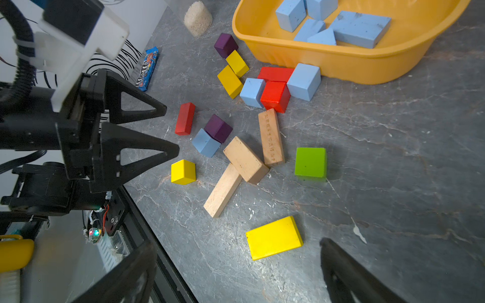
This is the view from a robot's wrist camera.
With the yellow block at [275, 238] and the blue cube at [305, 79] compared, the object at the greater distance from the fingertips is the blue cube.
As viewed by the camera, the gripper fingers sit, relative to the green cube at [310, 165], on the left.
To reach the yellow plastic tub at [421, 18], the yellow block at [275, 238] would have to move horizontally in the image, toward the right.
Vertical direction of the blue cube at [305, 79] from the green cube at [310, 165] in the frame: up
